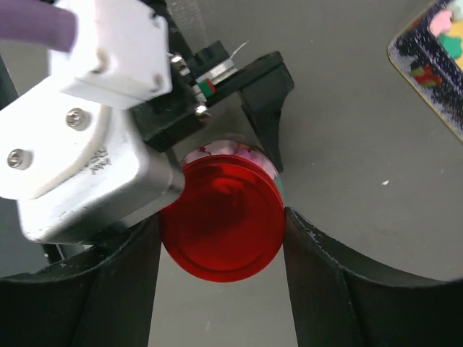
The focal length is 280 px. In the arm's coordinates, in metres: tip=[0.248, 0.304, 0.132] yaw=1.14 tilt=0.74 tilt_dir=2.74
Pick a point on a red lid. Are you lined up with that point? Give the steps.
Red lid: pixel (222, 230)
Spot straight below the gripper: (224, 214)
Error right in the image ~ 0.000 m
Error up in the image ~ -0.005 m
Image right, in the arm's axes = (cos(yaw), sin(yaw)) = (cos(1.14), sin(1.14)) = (0.418, 0.909)
Image up, in the arm's axes = (-sin(yaw), cos(yaw)) = (-0.909, 0.418)
Move = error right * image right + error up * image up = 0.000 * (0.418, 0.909) + (-0.005) * (-0.909, 0.418) = (0.005, -0.002) m
New position = tip + move = (0.248, 0.304) + (0.005, -0.002) = (0.253, 0.302) m
Length of the move = sqrt(0.005**2 + (-0.002)**2) = 0.005 m
Lined up (within 0.02 m)? 0.005 < 0.02, so yes
